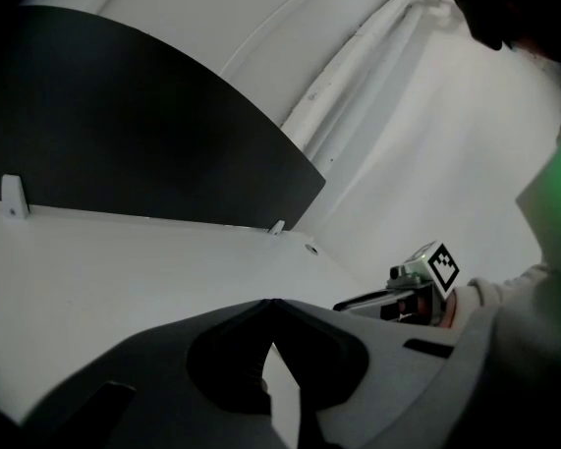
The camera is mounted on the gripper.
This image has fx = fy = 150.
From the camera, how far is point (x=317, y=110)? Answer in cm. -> ~35.0 cm
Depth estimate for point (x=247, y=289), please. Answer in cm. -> ~25.5 cm
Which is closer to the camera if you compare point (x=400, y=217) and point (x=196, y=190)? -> point (x=196, y=190)
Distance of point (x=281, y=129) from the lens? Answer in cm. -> ~41.5 cm
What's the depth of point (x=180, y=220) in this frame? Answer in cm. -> ~24.9 cm
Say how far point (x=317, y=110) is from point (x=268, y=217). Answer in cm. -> ~33.8 cm
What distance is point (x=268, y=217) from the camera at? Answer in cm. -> ~44.4 cm
